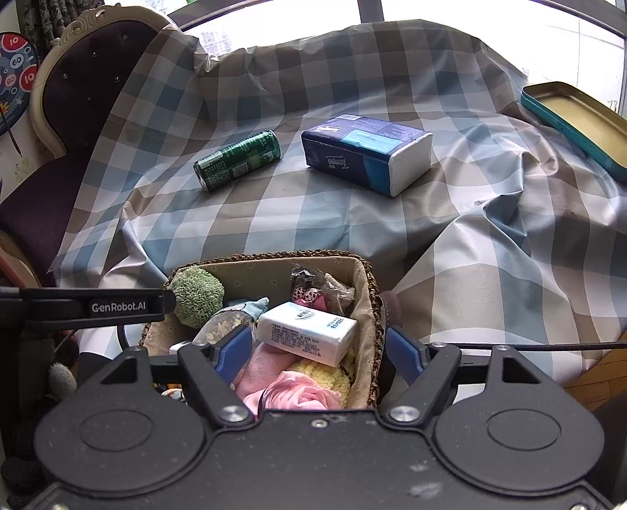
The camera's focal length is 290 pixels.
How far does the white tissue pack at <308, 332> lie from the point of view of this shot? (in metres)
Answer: 0.23 m
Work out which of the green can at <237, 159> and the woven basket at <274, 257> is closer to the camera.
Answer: the woven basket
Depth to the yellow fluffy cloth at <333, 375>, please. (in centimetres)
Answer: 22 cm
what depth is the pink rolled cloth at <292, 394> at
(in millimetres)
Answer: 181 mm
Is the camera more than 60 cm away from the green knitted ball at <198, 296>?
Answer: no
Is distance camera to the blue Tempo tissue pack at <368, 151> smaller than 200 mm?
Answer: no
